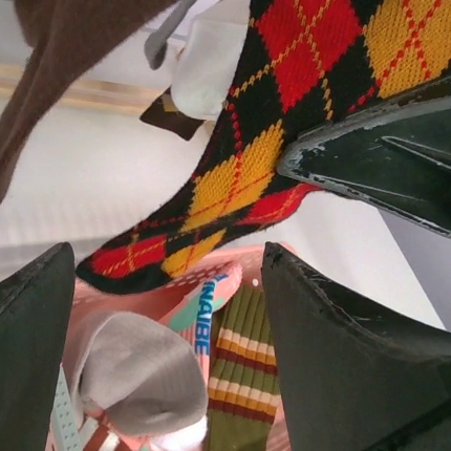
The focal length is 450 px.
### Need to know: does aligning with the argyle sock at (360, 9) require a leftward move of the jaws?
no

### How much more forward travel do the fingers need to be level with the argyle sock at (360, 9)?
Approximately 0.065 m.

